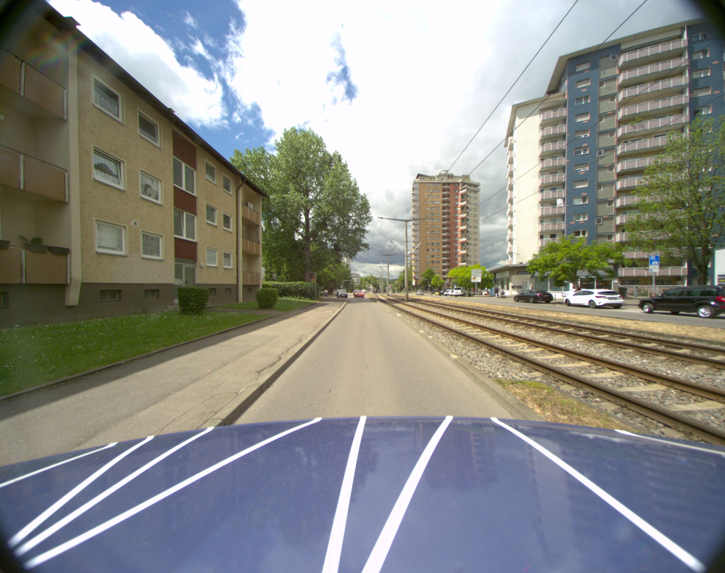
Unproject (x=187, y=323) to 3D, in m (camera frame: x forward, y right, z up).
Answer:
(9.66, -6.68, -1.29)

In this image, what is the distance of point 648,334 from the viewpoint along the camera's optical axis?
855 centimetres

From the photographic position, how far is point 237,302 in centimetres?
1971

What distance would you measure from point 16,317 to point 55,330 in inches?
43.3

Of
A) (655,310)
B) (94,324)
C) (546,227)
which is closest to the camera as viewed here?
(94,324)

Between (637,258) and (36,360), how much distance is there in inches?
2347

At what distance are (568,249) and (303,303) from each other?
86.1 feet

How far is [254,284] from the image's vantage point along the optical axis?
2228 cm

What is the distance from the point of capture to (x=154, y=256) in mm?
12387

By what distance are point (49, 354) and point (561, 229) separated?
57293 millimetres

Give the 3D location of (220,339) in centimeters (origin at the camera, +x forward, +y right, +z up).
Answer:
(773, -435, -152)

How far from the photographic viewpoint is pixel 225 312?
46.3 feet

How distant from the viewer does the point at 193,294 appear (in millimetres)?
10623

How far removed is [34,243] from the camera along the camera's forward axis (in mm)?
8550

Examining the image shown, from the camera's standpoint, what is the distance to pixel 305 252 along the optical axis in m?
33.0

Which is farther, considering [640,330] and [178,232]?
[178,232]

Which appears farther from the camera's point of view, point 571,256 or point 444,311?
point 571,256

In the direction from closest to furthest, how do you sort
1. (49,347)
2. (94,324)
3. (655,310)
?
(49,347)
(94,324)
(655,310)

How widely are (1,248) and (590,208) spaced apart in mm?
60224

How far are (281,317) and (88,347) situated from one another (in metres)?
7.95

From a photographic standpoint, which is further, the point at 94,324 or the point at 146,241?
the point at 146,241

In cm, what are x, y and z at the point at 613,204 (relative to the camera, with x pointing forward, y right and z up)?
(4105, 4030, 1364)

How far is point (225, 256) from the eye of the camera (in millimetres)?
19506
